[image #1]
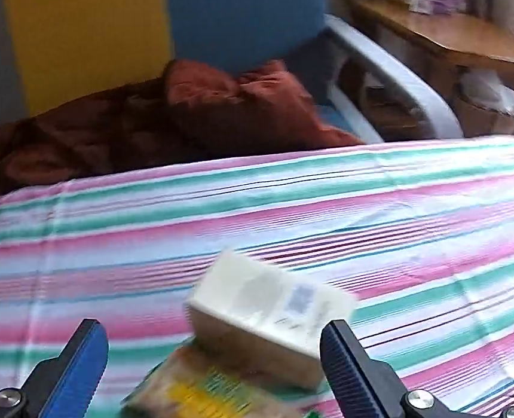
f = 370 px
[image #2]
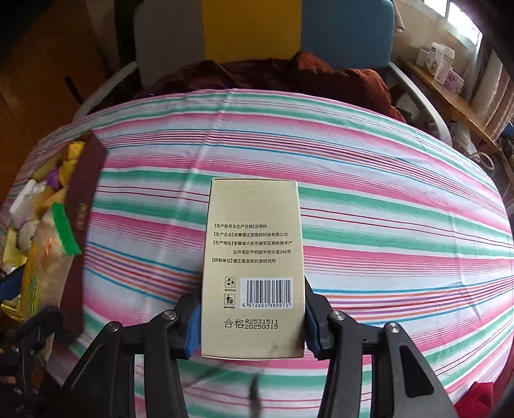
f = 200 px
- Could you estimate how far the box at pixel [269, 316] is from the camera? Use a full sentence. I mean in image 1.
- The distance from the camera to the box at pixel [269, 316] is 20.7 cm.
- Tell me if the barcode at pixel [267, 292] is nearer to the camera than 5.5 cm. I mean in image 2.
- no
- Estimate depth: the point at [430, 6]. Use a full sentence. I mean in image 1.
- The distance between the lens and the point at [430, 6] is 88.9 cm.
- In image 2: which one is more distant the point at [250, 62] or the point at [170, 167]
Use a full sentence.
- Depth comparison of the point at [250, 62] and the point at [170, 167]: the farther is the point at [250, 62].
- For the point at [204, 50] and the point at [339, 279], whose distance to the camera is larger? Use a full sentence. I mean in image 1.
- When the point at [204, 50] and the point at [339, 279] are compared by camera distance, the farther is the point at [204, 50].
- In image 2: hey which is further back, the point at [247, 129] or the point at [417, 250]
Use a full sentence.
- From the camera's viewpoint, the farther of the point at [247, 129] and the point at [417, 250] is the point at [247, 129].
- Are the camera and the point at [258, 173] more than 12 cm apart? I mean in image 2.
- yes
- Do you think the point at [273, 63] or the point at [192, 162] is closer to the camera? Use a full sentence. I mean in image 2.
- Measured from the camera, the closer of the point at [273, 63] and the point at [192, 162] is the point at [192, 162].
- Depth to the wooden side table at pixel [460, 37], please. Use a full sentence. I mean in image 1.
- The wooden side table at pixel [460, 37] has a depth from the camera of 75.7 cm.
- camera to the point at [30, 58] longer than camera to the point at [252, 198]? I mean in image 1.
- yes
